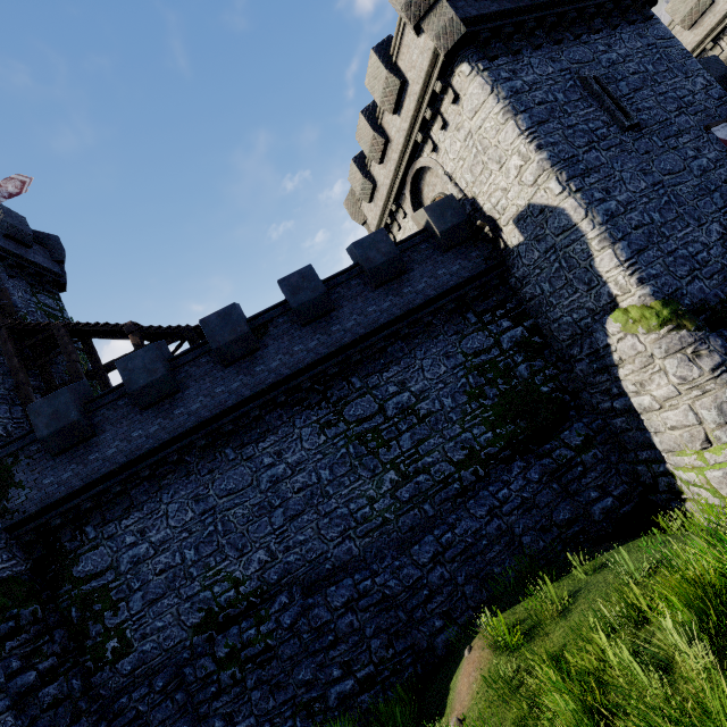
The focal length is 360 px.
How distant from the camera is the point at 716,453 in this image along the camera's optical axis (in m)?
8.59

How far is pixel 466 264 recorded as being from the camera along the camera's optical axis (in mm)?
13656

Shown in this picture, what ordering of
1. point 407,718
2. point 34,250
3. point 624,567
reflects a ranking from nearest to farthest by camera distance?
point 624,567 → point 407,718 → point 34,250

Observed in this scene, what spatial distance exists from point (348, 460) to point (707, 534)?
9.24 metres

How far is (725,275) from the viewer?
10773mm

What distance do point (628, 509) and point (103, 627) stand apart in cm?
1691

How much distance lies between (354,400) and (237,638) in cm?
808

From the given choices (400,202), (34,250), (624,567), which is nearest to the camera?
(624,567)

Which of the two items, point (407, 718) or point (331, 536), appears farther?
point (331, 536)

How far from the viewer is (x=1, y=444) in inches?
470

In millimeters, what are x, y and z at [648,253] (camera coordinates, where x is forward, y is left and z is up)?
(10469, -8195, 3157)

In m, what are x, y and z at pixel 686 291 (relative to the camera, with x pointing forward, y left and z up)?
(10.31, -9.17, 2.05)

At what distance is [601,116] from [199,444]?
1713 cm

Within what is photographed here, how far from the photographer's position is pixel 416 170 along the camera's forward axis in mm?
15914

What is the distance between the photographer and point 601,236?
34.3 ft

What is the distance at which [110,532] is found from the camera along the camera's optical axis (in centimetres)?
1191

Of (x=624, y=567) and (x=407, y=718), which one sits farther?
(x=407, y=718)

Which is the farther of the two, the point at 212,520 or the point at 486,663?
the point at 212,520

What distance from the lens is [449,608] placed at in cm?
1090

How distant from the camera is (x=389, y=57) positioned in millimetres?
13547

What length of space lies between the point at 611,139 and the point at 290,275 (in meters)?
11.4

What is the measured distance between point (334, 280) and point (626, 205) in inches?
372

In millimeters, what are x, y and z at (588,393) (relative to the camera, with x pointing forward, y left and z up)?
(12609, -7822, -1044)
